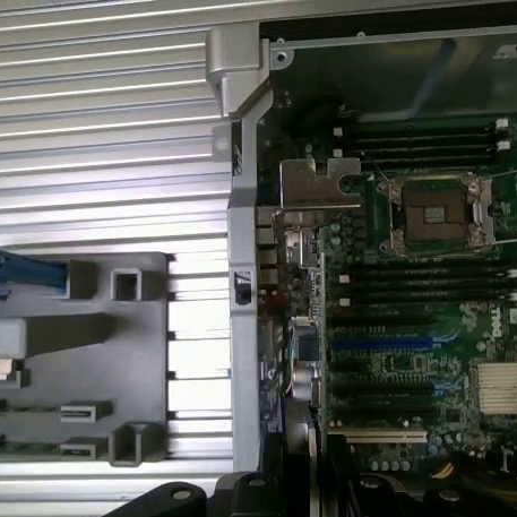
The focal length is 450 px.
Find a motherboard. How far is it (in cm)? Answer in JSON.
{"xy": [464, 313], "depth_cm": 40.5}
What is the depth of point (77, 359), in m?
0.445
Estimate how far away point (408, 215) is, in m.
0.413
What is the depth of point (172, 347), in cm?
44.4
